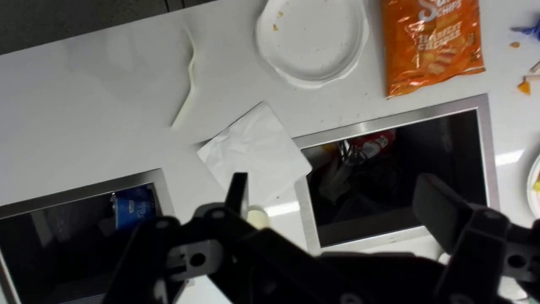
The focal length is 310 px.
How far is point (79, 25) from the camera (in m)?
1.247
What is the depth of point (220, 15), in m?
0.413
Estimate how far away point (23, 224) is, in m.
0.511
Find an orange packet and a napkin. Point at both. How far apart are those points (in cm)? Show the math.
Orange packet: at (434, 47), depth ≈ 37.5 cm
Napkin: at (257, 147), depth ≈ 43.8 cm
Difference in the image plane ≈ 24.9 cm
Depth difference = 43.8 - 37.5 = 6.3 cm
Distance = √(difference in the image plane² + depth difference²) = √(24.9² + 6.3²) = 25.7 cm
